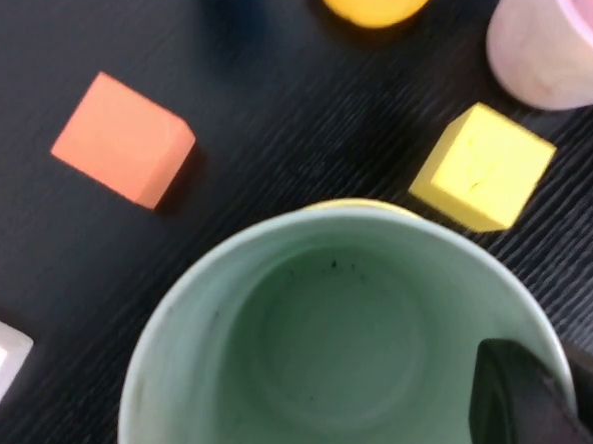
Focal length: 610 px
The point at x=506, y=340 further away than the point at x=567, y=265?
No.
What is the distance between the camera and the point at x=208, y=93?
It's 28.0 cm away.
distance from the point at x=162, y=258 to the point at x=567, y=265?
The distance is about 18.1 cm.
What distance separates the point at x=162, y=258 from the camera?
The point at x=162, y=258 sits about 26.9 cm away.
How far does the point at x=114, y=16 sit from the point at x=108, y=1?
I'd say 0.8 cm.
